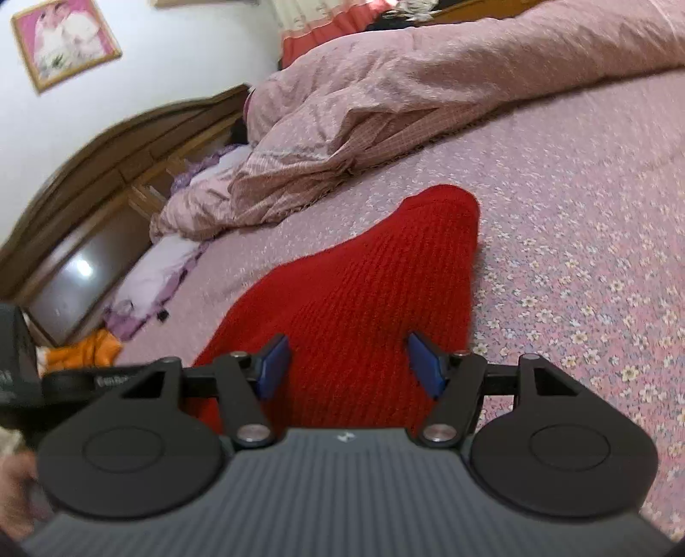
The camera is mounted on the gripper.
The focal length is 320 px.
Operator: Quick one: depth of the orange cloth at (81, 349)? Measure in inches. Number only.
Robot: 23.5
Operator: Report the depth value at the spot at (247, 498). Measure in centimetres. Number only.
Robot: 3.9
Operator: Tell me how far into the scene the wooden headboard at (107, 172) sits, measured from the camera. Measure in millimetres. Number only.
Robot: 1075
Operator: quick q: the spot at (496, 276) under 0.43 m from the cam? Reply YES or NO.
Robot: YES
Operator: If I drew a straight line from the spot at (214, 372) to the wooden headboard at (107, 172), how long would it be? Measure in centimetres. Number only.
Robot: 149.3
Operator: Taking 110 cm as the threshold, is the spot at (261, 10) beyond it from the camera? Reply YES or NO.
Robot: YES
